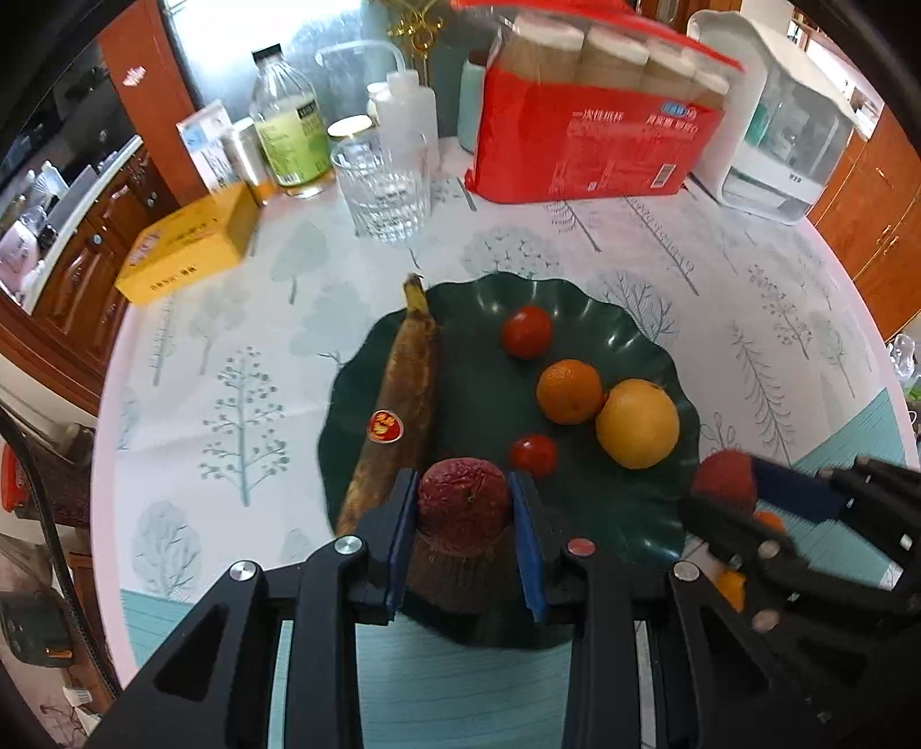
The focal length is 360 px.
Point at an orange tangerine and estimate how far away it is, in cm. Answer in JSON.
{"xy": [568, 391], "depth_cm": 19.4}
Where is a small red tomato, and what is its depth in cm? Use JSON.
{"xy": [527, 331], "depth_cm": 22.2}
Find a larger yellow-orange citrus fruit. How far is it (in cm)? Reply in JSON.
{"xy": [638, 422], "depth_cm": 17.5}
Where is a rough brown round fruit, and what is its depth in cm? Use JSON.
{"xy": [460, 577], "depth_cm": 13.9}
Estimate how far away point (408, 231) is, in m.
0.301
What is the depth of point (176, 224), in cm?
27.7
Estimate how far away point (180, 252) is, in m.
0.258
